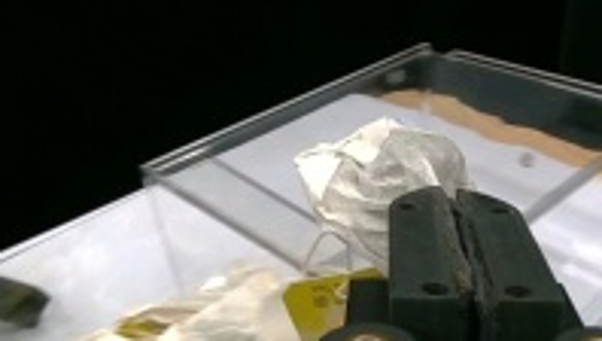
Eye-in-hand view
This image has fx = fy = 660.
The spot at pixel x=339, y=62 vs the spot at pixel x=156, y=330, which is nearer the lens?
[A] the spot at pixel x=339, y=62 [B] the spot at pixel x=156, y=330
B
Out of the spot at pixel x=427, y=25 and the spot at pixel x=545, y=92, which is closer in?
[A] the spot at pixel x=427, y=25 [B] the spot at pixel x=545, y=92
B
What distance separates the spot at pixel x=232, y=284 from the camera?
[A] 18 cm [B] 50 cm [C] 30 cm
C
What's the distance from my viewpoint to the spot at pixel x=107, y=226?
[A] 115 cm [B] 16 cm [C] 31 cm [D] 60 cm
C
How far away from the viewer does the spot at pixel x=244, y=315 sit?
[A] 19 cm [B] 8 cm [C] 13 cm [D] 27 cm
D
